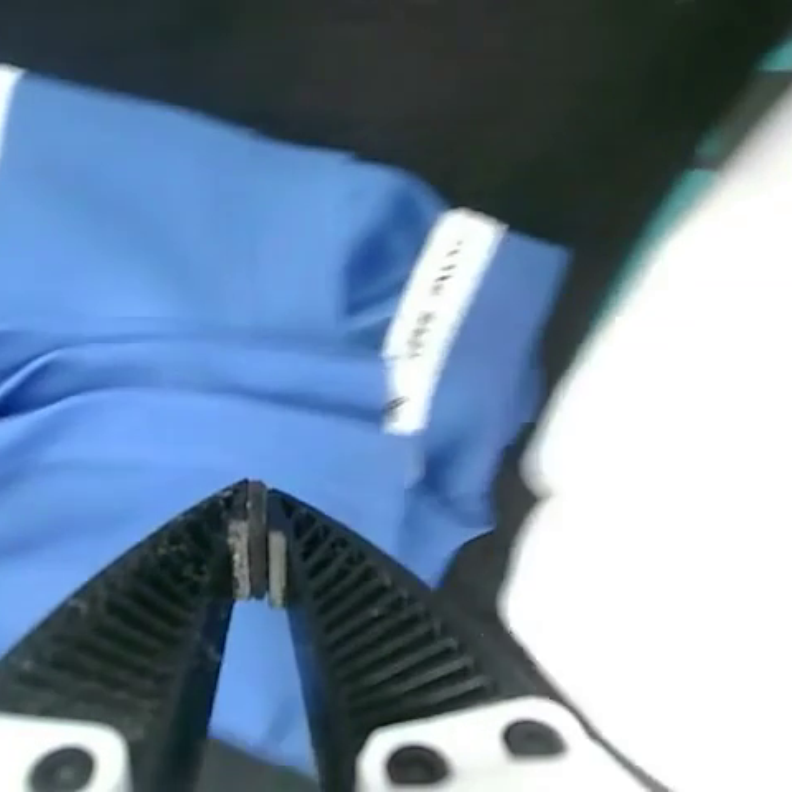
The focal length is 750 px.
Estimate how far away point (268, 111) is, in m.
0.159
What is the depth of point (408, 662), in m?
0.090
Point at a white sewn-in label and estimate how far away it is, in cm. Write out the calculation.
Pixel: (439, 322)
Edges: (385, 430), (475, 211)
Size in the image = √((475 - 385)² + (430 - 211)²) = 237 px
Real size ≈ 5.1 cm
Depth = focal length · real size / size in the image = 750 · 5.1 / 237 = 16.1 cm
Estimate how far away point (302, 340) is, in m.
0.166
